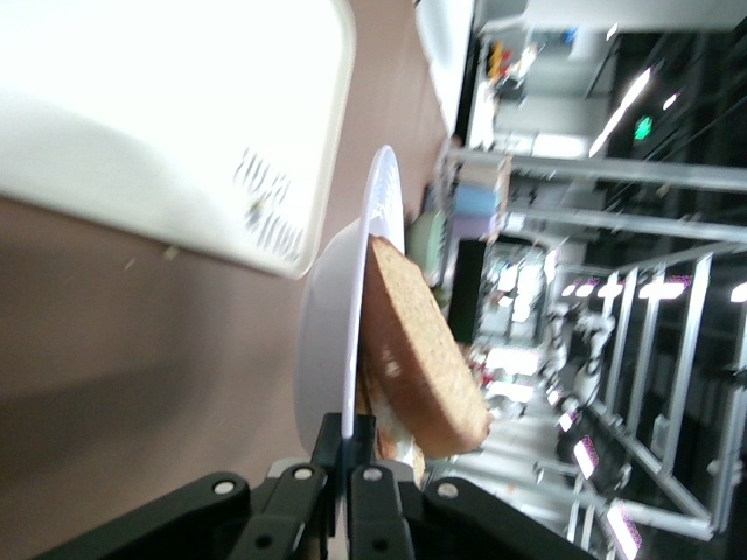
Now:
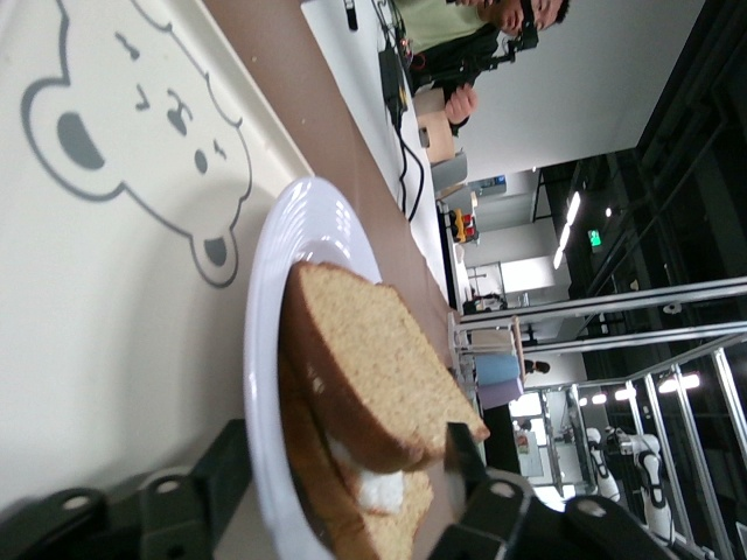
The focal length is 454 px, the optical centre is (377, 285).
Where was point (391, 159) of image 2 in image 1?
out of view
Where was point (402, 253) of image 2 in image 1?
[395, 29]
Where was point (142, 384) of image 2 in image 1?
out of view
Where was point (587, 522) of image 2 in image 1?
on the gripper
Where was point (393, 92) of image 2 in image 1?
out of view
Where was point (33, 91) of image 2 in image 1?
out of view
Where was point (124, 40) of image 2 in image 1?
out of view
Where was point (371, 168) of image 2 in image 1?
out of view
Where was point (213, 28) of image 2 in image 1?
out of view
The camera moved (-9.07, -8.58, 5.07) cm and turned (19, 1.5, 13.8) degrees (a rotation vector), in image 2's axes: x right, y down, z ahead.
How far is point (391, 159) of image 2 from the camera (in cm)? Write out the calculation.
Match in image 1: out of view, so can't triangulate
Depth by eye ≈ 76.8 cm
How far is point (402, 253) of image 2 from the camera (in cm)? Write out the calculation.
Match in image 1: (395, 29)
Lens distortion: small
Without the rotation = (395, 29) rotated by (-19, -1.5, -13.8) degrees = (344, 204)
Shift in x = 344 - 402 = -58 px
Pixels from centre = 344 - 377 = -33 px
Depth = (focal length × move right - pixels from centre × move ahead) / shift = (454 × (-9.07) - (-33) × 5.07) / (-58) = (-4117.78 - (-167.31)) / (-58) = -3950.47 / (-58) = 68.1 cm
